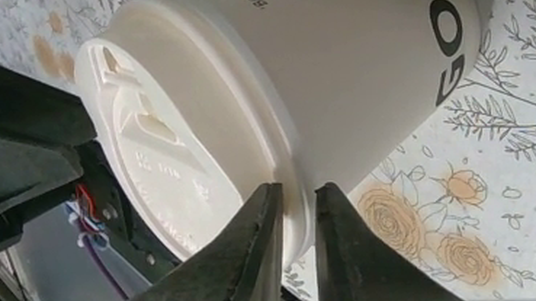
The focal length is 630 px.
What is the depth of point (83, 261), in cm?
71.1
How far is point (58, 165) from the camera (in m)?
0.20
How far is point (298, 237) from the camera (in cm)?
15.3
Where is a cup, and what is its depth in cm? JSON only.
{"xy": [256, 82], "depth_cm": 14.4}
